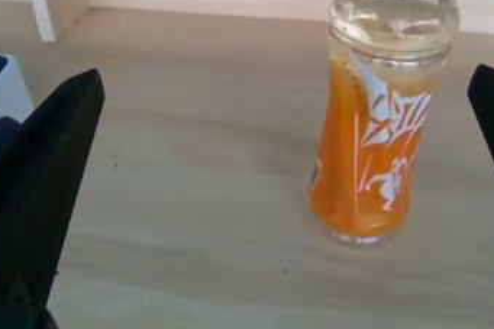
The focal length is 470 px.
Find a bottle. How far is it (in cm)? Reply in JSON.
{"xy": [393, 28], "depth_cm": 23.4}
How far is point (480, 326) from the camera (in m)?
0.28
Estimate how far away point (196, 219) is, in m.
0.35
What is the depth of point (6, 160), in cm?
8.8
